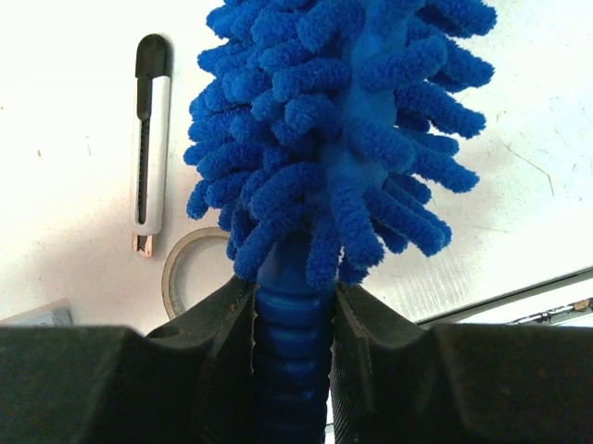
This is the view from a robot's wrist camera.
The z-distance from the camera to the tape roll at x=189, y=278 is 275 mm.
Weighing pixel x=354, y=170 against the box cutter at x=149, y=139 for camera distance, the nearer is pixel x=354, y=170.
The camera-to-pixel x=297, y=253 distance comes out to 106 mm.
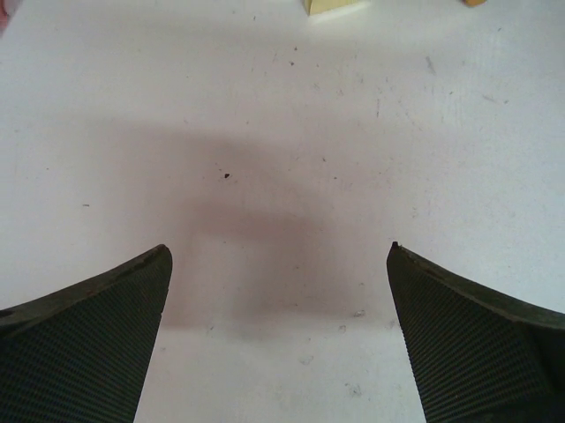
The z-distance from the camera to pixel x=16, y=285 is 188 mm.
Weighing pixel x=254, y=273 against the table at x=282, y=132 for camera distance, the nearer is pixel x=254, y=273.
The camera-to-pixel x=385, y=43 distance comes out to 252 mm.
